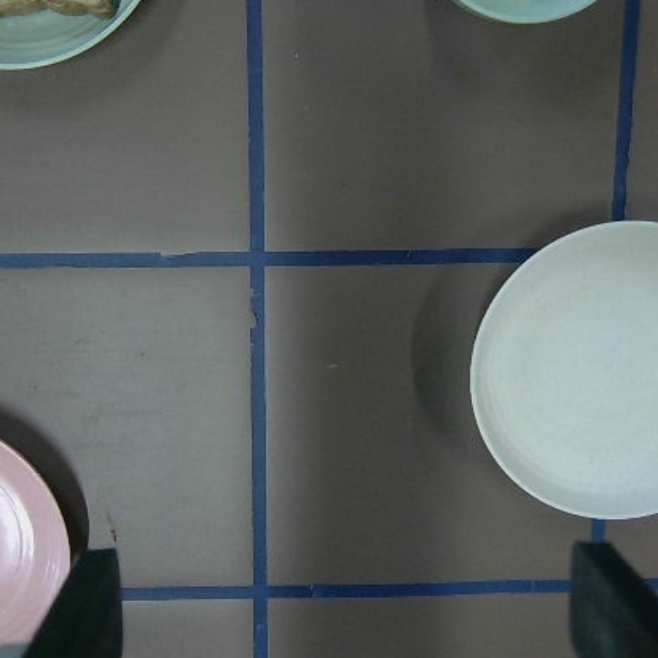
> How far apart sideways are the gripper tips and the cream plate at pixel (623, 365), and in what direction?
Roughly 21.8 cm to the right for the cream plate at pixel (623, 365).
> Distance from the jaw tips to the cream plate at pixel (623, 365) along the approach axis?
34.6 cm along the approach axis.
